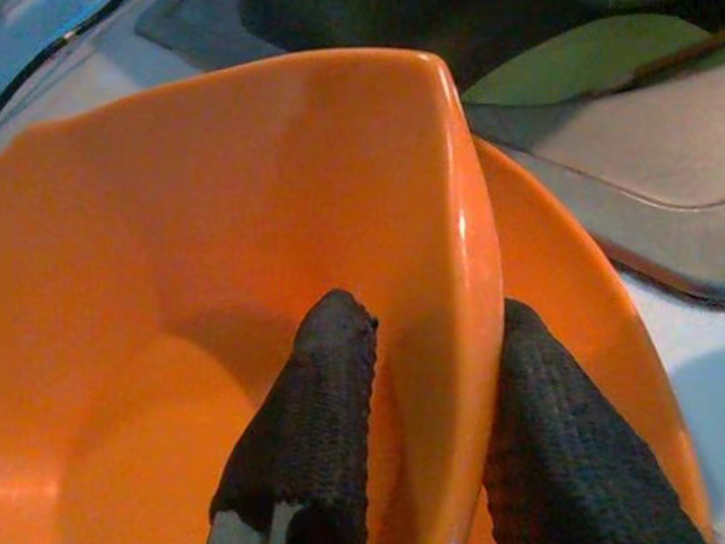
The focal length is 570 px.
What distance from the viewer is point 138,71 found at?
35.6 cm

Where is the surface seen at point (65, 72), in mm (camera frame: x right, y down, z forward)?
(-208, -140, 395)

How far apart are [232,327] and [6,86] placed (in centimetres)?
34.4

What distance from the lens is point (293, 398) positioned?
0.224ft

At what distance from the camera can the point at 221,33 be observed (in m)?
0.341

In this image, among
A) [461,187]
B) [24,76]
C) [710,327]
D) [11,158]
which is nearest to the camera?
[461,187]

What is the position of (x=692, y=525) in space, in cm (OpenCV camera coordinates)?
(3.4, 2.6, 5.7)

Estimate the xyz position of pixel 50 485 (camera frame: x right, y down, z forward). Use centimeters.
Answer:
(-9.9, 6.8, 17.7)

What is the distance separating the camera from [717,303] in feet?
0.431

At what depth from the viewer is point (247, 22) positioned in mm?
345

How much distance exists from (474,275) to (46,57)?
431mm

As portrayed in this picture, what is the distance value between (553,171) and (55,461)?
0.595ft

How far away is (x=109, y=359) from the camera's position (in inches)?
7.36

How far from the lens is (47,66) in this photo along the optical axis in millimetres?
408

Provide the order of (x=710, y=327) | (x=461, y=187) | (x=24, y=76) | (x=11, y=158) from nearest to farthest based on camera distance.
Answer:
1. (x=461, y=187)
2. (x=710, y=327)
3. (x=11, y=158)
4. (x=24, y=76)

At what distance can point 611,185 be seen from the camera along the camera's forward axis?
0.520ft

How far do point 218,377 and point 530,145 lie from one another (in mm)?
123

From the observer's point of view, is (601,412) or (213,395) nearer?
(601,412)

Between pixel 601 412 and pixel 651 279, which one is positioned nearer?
pixel 601 412

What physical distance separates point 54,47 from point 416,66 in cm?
39.9

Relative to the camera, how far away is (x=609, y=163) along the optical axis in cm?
16.3

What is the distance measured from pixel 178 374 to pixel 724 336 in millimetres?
153

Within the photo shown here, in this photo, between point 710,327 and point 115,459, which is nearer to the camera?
point 710,327
